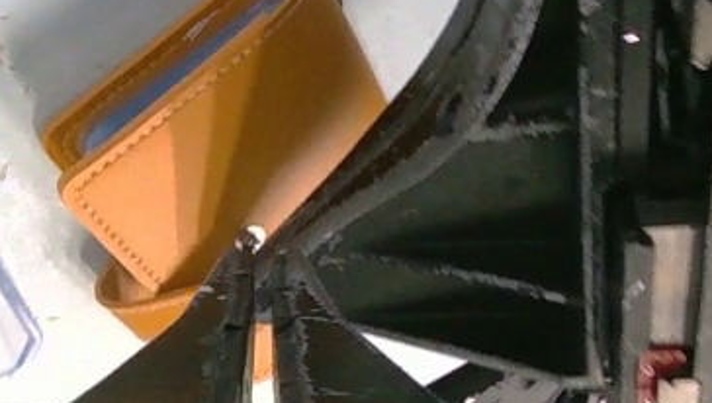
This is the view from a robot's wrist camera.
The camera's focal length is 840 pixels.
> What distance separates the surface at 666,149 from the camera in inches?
Approximately 5.6 inches.
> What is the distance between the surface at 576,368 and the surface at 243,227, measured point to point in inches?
Roughly 3.3 inches.
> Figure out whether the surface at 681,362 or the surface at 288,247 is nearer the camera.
The closer one is the surface at 681,362.
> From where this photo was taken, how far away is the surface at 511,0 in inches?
5.2 inches.
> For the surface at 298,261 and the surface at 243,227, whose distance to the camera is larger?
The surface at 243,227 is deeper.
